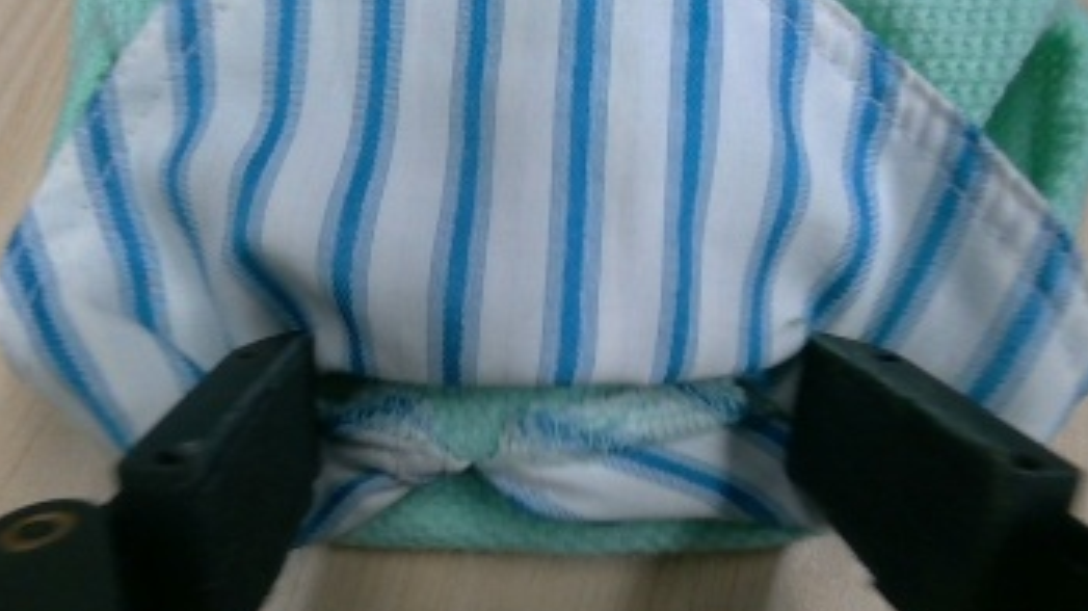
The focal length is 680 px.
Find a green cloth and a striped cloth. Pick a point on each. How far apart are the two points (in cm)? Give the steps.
Green cloth: pixel (983, 23), depth ≈ 8.3 cm
Striped cloth: pixel (525, 169), depth ≈ 8.1 cm
Difference in the image plane ≈ 5.9 cm
Depth difference = 8.3 - 8.1 = 0.2 cm
Straight-line distance = sqrt(difference in the image plane^2 + depth difference^2) = sqrt(5.9^2 + 0.2^2) = 5.9 cm
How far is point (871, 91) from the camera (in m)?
0.08
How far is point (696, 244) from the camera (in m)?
0.08
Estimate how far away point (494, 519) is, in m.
0.10
